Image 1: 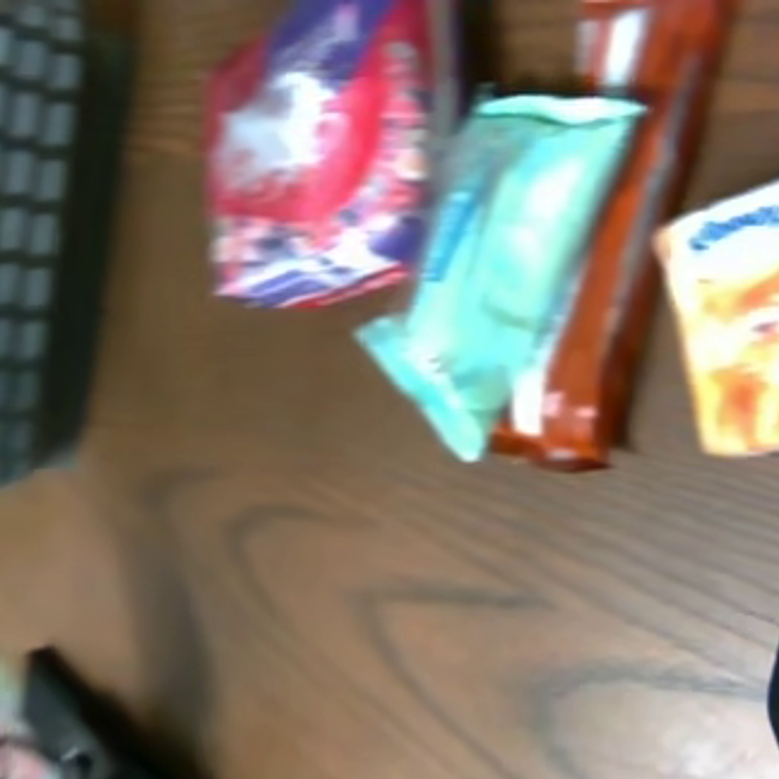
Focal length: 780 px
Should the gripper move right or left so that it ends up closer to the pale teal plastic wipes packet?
right
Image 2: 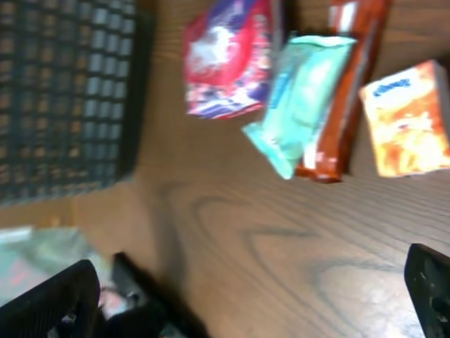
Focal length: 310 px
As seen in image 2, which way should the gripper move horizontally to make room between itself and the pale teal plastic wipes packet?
left
